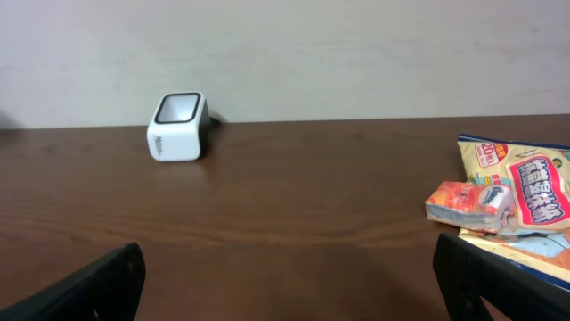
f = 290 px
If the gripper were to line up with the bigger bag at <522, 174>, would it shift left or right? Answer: Looks like right.
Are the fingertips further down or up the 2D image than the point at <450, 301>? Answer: In the 2D image, the fingertips appear further up.
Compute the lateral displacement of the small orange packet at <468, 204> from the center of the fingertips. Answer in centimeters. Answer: 20.1 centimeters right or so.
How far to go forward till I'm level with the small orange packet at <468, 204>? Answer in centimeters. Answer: 19.3 centimeters forward.
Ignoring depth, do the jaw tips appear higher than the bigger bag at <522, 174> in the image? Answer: No.
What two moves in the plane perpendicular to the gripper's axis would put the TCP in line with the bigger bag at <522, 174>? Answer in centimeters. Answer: Move 27.2 centimeters right and 8.0 centimeters down.
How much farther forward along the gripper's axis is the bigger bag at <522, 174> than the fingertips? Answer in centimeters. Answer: 22.0 centimeters or so.
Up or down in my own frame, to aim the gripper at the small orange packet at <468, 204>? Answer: Move the gripper down.
